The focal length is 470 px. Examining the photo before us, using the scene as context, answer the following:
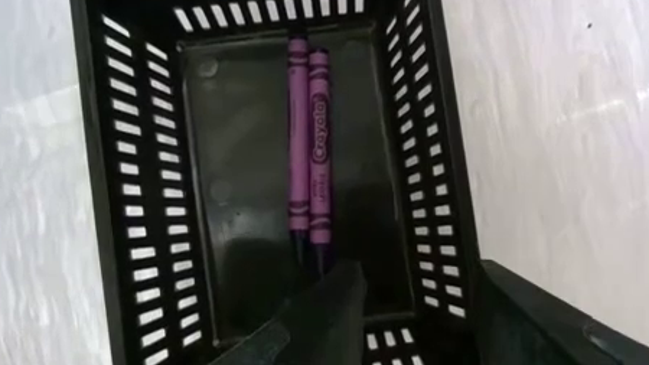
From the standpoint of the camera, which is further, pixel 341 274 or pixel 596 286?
pixel 596 286

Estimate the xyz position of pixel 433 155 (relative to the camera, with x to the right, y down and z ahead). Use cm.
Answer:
(3.8, -1.0, 16.0)

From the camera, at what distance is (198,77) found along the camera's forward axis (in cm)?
20.2

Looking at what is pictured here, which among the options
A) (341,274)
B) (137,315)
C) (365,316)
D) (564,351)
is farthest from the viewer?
(365,316)

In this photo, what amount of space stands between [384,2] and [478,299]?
0.434ft

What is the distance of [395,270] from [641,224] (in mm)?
113

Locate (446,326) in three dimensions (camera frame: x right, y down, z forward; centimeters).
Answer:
(4.3, 5.1, 16.0)

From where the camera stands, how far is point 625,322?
7.42 inches

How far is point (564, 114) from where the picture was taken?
0.654 ft

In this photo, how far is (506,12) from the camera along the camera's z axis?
205 millimetres

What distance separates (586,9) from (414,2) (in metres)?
0.101

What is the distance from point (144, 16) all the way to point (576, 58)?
0.588ft

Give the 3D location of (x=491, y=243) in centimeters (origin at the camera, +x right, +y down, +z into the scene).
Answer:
(7.2, 2.6, 19.4)

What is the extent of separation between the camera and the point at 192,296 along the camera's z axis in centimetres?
18.2

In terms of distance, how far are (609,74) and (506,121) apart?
0.054m

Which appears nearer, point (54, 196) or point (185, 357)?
point (185, 357)

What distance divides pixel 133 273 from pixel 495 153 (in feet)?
0.486

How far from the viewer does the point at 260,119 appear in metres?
0.200

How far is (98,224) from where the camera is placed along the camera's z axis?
0.474 ft

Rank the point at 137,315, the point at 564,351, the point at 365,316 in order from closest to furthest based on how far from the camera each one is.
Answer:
1. the point at 564,351
2. the point at 137,315
3. the point at 365,316

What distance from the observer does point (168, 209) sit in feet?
0.581

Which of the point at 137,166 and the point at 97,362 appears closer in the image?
the point at 137,166

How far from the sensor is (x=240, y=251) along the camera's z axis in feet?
0.636
